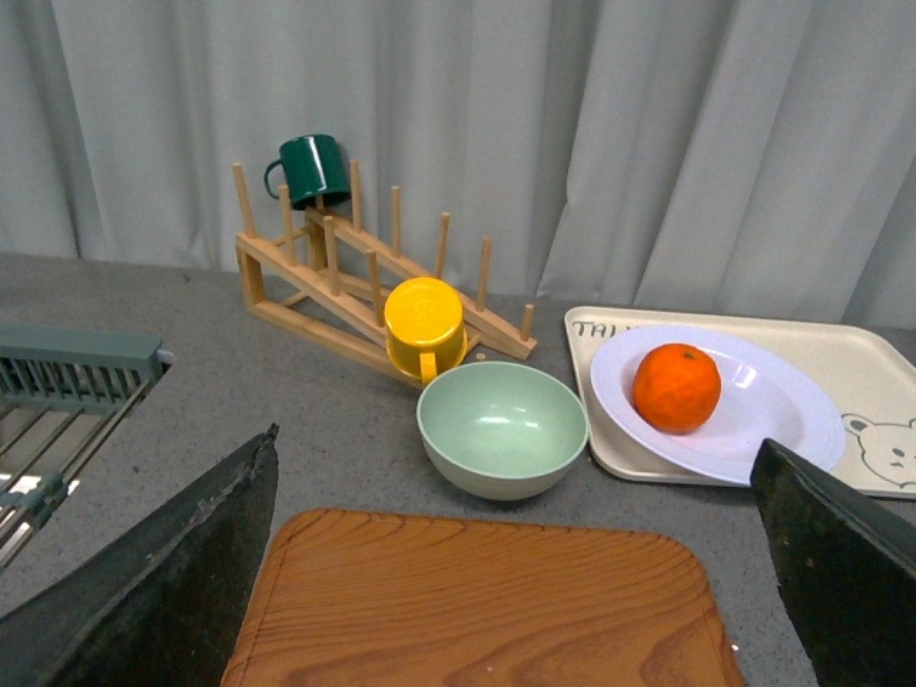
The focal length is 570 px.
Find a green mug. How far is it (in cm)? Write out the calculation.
Location: (309, 158)
Endpoints: (295, 137), (311, 204)
Size in the image = sqrt((311 - 295)^2 + (204 - 137)^2) = 69 px
Actual size ≈ 7.4 cm
Depth = focal length * actual size / size in the image = 570 * 7.4 / 69 = 61.1 cm
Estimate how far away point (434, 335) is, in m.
0.481
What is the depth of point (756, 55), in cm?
56.1
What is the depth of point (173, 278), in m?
0.735
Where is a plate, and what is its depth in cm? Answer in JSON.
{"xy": [770, 401], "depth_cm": 57.5}
